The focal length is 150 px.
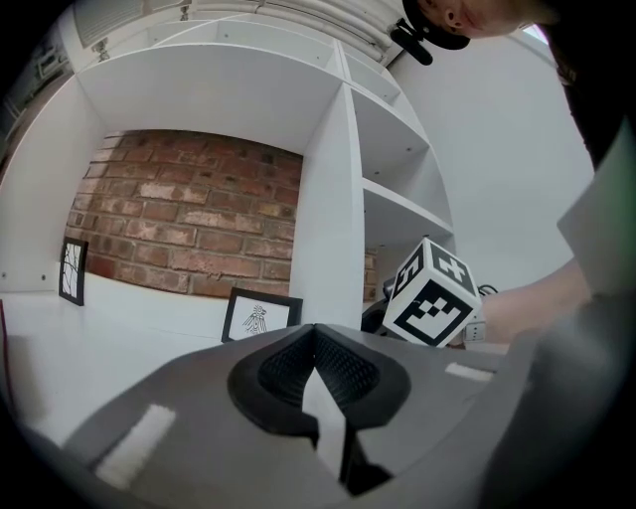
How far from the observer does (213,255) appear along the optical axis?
34.3 centimetres

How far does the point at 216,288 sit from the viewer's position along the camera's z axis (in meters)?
0.336

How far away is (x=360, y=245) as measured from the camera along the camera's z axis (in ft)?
0.452

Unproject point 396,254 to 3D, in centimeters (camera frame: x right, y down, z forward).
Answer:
(22.2, 0.6, 38.6)

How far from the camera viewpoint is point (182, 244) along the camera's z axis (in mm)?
312

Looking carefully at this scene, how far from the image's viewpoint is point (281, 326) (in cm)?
22.3

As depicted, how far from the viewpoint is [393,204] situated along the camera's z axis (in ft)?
0.584

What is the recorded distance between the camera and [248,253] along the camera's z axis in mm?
383

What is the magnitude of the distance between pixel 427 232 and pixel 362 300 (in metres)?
0.238

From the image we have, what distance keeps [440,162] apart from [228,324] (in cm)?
62.3

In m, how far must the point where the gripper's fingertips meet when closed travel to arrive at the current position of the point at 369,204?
0.153

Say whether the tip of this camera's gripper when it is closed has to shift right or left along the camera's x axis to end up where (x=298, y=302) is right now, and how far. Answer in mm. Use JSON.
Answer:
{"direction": "left", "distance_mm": 35}

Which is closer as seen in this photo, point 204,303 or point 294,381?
point 294,381

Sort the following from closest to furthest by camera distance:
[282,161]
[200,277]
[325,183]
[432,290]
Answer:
1. [432,290]
2. [325,183]
3. [200,277]
4. [282,161]

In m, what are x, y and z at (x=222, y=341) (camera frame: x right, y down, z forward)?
(-0.182, 0.173, 0.240)

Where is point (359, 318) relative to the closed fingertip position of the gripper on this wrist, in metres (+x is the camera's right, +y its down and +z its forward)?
(0.032, 0.006, 0.017)

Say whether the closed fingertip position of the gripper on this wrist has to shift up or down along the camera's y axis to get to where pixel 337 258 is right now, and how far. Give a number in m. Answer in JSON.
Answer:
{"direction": "up", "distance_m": 0.047}

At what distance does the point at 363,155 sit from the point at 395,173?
0.398ft

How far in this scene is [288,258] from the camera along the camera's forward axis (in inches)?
16.82

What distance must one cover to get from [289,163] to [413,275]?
0.507m

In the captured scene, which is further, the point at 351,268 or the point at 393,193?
the point at 393,193

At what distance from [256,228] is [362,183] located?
12.94 inches

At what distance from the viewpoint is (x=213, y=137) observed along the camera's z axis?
1.190ft

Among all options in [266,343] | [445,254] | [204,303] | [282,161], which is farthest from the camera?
[282,161]

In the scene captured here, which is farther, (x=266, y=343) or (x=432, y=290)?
(x=432, y=290)

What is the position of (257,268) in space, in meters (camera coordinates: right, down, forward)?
(-0.155, 0.043, 0.389)

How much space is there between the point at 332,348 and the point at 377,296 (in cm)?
40.4
